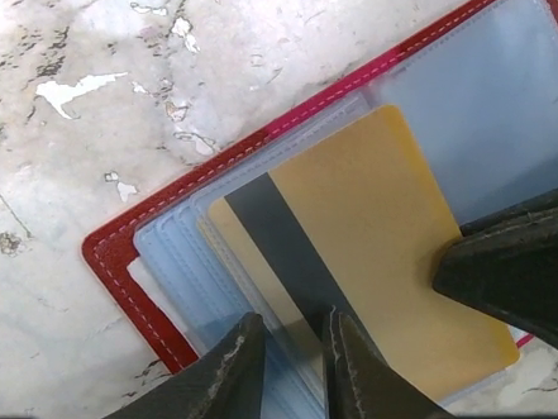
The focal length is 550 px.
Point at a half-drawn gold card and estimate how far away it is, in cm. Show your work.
Location: (338, 227)
Opposite edges: (286, 326), (458, 228)
Size in pixels = sqrt((458 - 286)^2 + (326 - 228)^2) = 198 px
Actual size: about 5.3 cm
Depth = focal length * actual size / size in pixels = 550 * 5.3 / 198 = 14.7 cm
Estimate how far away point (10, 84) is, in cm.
12.9
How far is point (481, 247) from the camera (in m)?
0.132
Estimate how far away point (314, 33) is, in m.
0.152
